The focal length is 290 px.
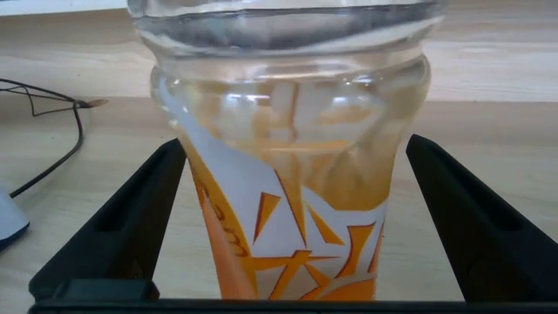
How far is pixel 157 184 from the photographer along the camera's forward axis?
9.2 centimetres

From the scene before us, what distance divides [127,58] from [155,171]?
1.743 ft

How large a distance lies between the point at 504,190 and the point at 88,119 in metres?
0.583

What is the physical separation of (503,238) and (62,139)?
0.516m

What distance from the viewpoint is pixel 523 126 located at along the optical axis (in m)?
0.356

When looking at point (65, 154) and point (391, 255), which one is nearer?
point (391, 255)

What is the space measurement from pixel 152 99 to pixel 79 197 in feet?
0.964

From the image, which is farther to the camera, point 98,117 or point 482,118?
point 98,117

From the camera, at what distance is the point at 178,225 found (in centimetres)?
25.3

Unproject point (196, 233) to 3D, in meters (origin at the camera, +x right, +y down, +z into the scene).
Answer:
(-0.069, 0.064, 0.244)

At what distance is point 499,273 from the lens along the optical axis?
0.071 m

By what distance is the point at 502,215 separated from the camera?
7.9 centimetres

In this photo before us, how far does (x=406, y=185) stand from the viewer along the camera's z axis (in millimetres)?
281

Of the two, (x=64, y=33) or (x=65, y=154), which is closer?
(x=65, y=154)

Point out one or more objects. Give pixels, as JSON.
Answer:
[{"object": "orange drink bottle", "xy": [289, 174]}]

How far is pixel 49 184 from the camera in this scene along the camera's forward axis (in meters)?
0.322

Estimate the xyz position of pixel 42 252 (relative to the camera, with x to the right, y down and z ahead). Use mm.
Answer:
(-195, 78, 236)

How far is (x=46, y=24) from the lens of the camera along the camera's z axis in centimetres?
53.1
